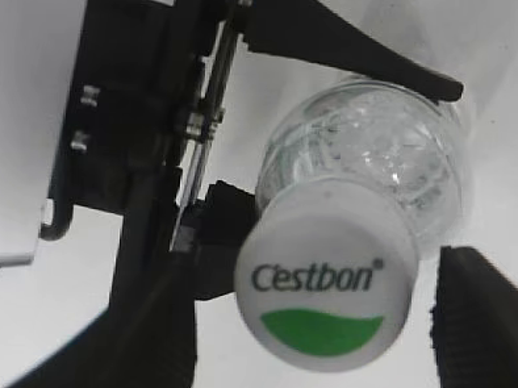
### Would you say the bottle near (362,194) is less than 4cm from the gripper's fingertips? True or false?
true

### What's the image-vertical offset of the white cap from the gripper's line in the wrist camera, in centimetres?
up 1.4cm

### Tell me the distance from the camera to the white cap. Report lengths in centimetres.
10.4cm

